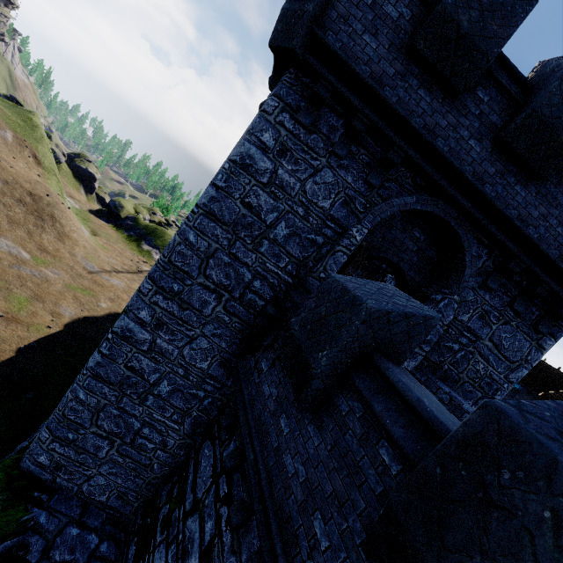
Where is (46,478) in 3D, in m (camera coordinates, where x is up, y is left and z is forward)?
(-5.31, 6.33, 7.57)

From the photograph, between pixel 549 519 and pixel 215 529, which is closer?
pixel 549 519

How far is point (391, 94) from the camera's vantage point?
18.4 feet

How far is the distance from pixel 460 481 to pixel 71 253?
2673cm

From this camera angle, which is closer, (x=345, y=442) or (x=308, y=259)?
(x=345, y=442)

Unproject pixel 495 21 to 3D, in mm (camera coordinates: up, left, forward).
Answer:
(4588, -3781, 4969)

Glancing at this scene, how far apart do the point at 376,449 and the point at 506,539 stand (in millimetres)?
1516

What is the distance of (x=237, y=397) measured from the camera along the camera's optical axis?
245 inches

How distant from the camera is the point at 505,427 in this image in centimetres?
205

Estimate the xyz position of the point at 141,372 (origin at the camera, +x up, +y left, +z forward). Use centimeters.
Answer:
(-229, 352, 707)

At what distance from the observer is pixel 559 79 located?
5.25 meters

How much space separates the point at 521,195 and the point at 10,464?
561 inches

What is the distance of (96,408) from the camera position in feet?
23.6

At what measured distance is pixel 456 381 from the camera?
770 centimetres

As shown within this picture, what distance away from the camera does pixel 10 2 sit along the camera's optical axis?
64.9 metres

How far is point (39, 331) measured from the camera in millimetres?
13953

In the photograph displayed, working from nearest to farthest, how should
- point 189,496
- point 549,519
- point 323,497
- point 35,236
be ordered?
1. point 549,519
2. point 323,497
3. point 189,496
4. point 35,236

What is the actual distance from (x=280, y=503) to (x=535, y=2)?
30.1ft

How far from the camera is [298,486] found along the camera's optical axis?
3.75m

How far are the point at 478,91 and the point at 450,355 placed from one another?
6.12 m

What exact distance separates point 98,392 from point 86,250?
2148 cm

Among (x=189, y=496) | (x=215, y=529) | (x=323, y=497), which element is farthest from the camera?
(x=189, y=496)

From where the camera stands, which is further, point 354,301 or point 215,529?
point 215,529
